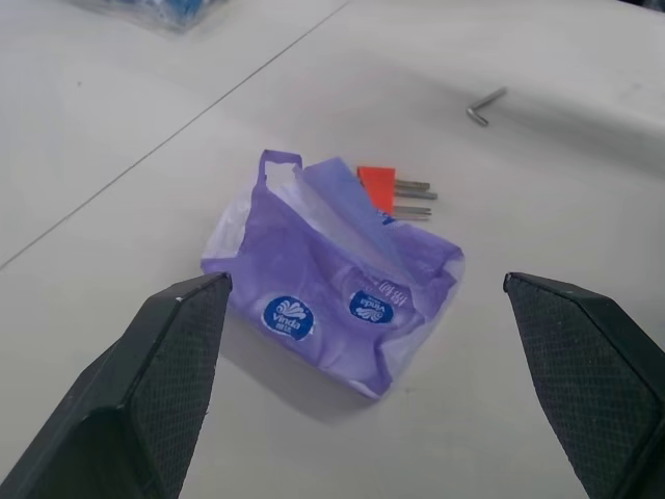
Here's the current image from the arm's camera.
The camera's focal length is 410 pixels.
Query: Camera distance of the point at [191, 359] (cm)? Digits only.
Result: 7.7
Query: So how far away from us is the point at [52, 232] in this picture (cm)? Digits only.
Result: 26.6
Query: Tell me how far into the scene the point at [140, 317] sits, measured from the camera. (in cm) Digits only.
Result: 7.3
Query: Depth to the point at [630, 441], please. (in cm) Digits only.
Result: 6.1
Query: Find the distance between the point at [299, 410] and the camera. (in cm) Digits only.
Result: 21.2
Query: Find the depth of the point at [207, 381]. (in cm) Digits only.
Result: 8.6
